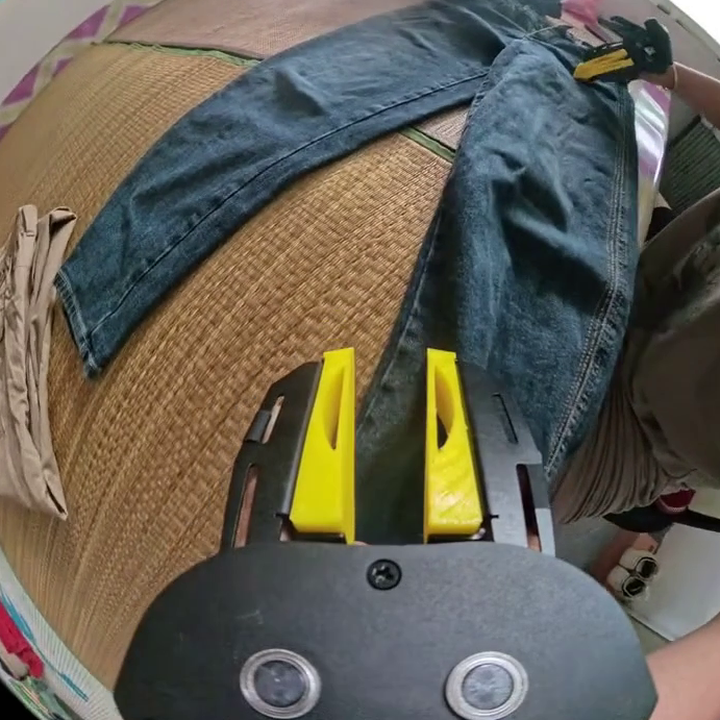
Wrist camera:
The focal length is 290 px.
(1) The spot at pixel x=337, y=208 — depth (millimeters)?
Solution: 291
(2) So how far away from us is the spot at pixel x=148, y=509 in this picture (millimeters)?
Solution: 257
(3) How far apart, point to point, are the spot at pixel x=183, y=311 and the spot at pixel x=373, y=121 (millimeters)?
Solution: 331
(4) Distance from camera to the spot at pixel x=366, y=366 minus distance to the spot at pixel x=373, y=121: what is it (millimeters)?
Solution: -43
